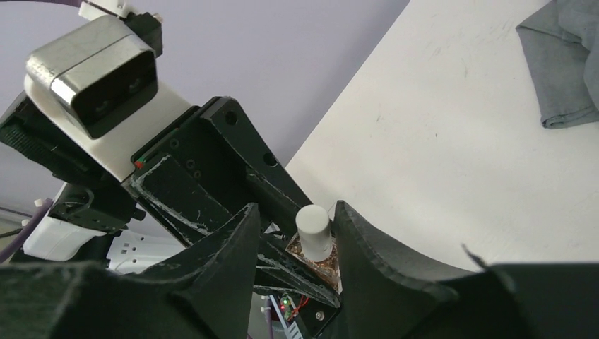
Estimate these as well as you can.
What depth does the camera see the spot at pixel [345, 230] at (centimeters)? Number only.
10.6

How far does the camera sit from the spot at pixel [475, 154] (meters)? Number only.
0.425

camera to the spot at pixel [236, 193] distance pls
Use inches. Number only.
7.6

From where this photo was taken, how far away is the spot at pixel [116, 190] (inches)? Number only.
10.2

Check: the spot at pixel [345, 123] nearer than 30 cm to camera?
no

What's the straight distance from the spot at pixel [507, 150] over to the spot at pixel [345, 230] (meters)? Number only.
0.391

